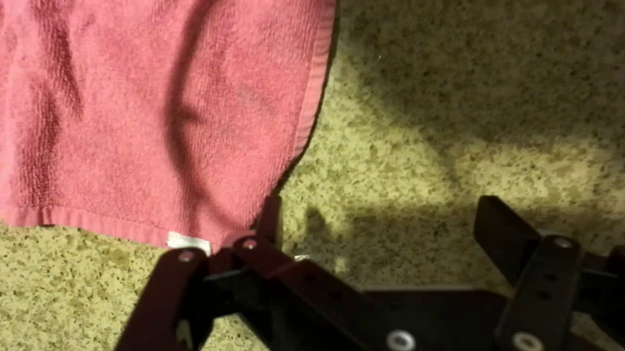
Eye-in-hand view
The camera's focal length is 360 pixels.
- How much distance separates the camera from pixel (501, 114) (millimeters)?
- approximately 203 millimeters
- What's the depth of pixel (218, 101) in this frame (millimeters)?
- approximately 207 millimeters
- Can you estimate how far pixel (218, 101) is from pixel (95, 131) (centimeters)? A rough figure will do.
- approximately 8 centimeters
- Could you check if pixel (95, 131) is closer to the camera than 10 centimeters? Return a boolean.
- false
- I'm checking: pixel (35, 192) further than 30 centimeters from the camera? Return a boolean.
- false
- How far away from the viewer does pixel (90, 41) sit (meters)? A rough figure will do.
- approximately 0.20 meters
